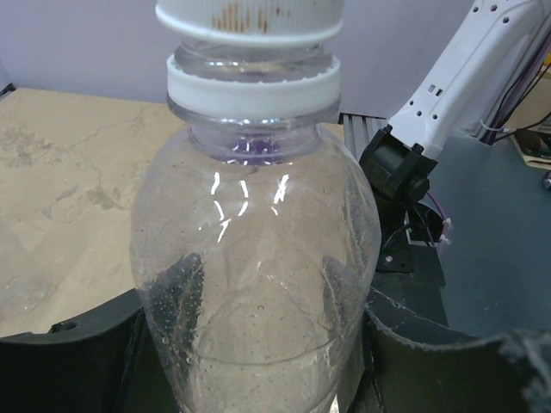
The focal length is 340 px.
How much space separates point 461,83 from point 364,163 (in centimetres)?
13.9

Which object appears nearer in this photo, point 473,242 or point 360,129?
point 473,242

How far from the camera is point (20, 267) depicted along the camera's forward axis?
415 mm

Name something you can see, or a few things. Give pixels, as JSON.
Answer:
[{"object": "clear bottle", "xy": [258, 284]}]

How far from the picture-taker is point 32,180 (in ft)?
1.74

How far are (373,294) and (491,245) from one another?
0.49m

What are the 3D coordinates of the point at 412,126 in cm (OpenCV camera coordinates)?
(15.5, -9.7, 39.2)

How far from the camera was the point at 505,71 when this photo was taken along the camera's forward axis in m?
0.61

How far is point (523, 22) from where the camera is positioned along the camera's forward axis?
33.2 cm

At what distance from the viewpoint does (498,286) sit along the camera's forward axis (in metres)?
0.45

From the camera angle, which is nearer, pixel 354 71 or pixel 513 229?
pixel 513 229

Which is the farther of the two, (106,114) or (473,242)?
(106,114)

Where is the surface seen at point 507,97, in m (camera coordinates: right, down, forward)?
(0.429, -0.211, 0.628)

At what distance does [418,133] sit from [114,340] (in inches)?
15.41

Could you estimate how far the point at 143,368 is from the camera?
0.272ft

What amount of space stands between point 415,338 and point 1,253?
1.591 ft

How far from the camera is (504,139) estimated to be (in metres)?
0.69

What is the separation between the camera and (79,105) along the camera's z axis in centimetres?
68.3
